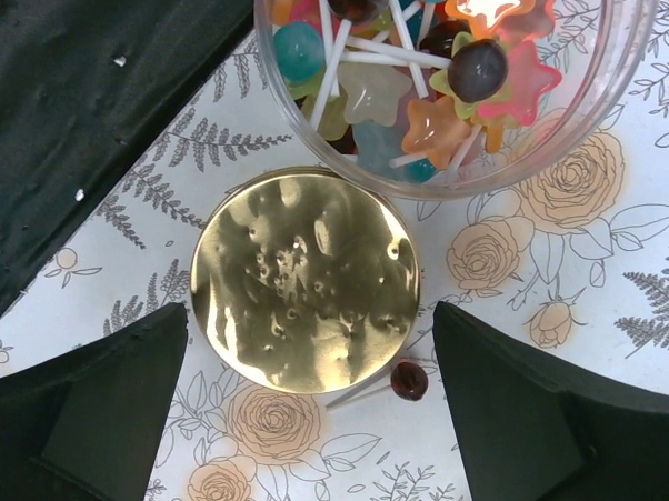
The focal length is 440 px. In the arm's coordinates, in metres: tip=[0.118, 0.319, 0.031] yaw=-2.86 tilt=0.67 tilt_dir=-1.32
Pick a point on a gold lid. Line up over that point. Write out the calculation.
Gold lid: pixel (305, 280)
Going straight down, the gripper lands at: (309, 311)
Error right in the image: about -0.002 m
Error up in the image: about 0.011 m
Image right, in the arm's axes = (cos(yaw), sin(yaw)) = (cos(-2.86), sin(-2.86)) = (-0.961, -0.278)
Image up, in the arm's axes = (-sin(yaw), cos(yaw)) = (0.278, -0.961)
Move = error right * image right + error up * image up = -0.002 * (-0.961, -0.278) + 0.011 * (0.278, -0.961) = (0.005, -0.010) m
New position = tip + move = (0.118, 0.319) + (0.005, -0.010) = (0.123, 0.309) m
Length of the move = sqrt(0.005^2 + (-0.010)^2) = 0.011 m
Lined up already (within 0.02 m)? 0.011 < 0.02, so yes
